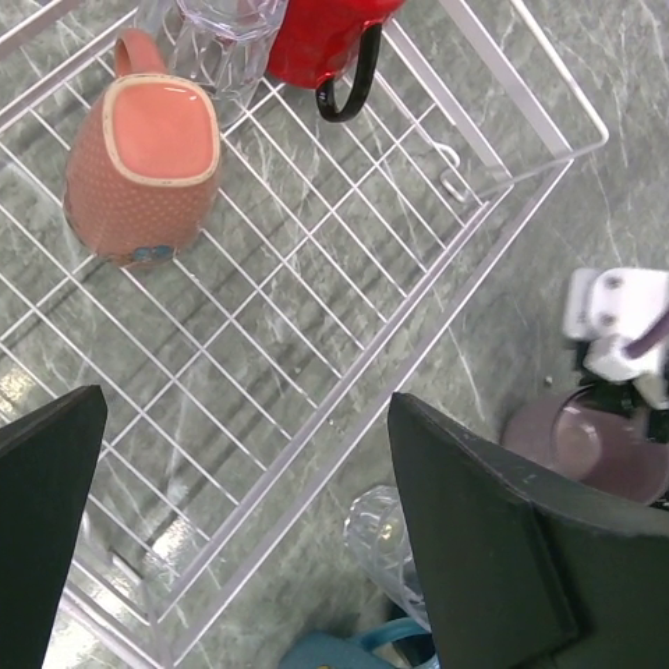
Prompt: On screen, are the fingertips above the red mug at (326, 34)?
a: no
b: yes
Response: a: no

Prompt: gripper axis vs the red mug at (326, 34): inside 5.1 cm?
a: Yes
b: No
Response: a: Yes

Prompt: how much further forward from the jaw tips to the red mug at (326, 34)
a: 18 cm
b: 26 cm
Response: b: 26 cm

